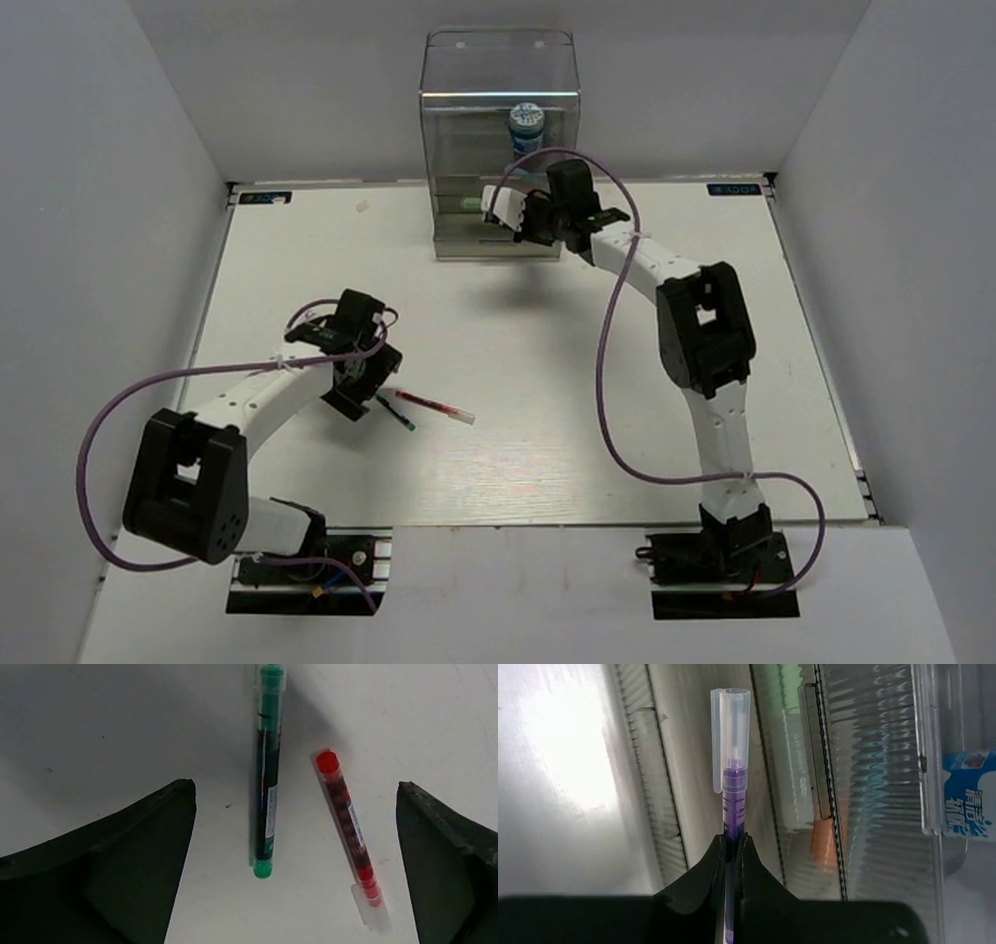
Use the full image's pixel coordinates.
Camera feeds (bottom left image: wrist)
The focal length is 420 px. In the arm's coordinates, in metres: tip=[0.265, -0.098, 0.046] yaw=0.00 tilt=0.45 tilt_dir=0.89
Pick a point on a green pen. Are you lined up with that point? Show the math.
Green pen: pixel (265, 761)
Where the gripper would land: (275, 748)
Gap right in the picture ≈ -0.005 m
Gap up in the picture ≈ -0.005 m
Picture right, in the arm's axes = (cos(yaw), sin(yaw)) = (cos(0.00), sin(0.00)) = (1.000, 0.000)
Picture up, in the arm's axes = (-sin(yaw), cos(yaw)) = (0.000, 1.000)
Move = gap right · picture right + gap up · picture up = -0.005 · (1.000, 0.000) + (-0.005) · (0.000, 1.000) = (-0.005, -0.005) m
New position = tip + move = (0.265, -0.098) + (-0.005, -0.005) = (0.260, -0.103) m
Distance to move = √((-0.005)² + (-0.005)²) = 0.007 m
Lined up (within 0.02 m)? 0.007 < 0.02, so yes
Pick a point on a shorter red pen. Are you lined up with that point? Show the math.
Shorter red pen: pixel (349, 836)
Where the gripper would land: (275, 748)
Gap right in the picture ≈ 0.035 m
Gap up in the picture ≈ -0.058 m
Picture right, in the arm's axes = (cos(yaw), sin(yaw)) = (cos(0.00), sin(0.00)) = (1.000, 0.000)
Picture up, in the arm's axes = (-sin(yaw), cos(yaw)) = (0.000, 1.000)
Move = gap right · picture right + gap up · picture up = 0.035 · (1.000, 0.000) + (-0.058) · (0.000, 1.000) = (0.035, -0.058) m
New position = tip + move = (0.265, -0.098) + (0.035, -0.058) = (0.300, -0.156) m
Distance to move = √(0.035² + (-0.058)²) = 0.068 m
Lined up (within 0.02 m)? 0.068 ≥ 0.02, so no
